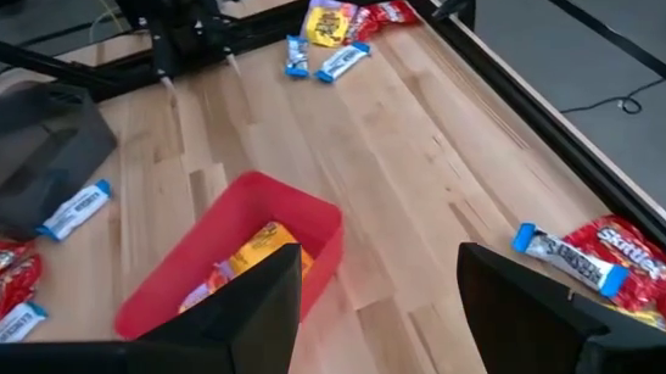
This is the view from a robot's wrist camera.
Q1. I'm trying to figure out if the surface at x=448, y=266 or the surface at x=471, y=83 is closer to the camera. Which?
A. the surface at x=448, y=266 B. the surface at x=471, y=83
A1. A.

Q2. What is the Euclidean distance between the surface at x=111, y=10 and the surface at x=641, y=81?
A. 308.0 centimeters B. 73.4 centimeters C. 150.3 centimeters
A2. A.

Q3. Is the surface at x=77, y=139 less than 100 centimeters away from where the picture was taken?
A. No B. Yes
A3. B.

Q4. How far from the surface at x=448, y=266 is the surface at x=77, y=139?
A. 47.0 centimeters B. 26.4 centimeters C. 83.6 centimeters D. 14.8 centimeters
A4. A.

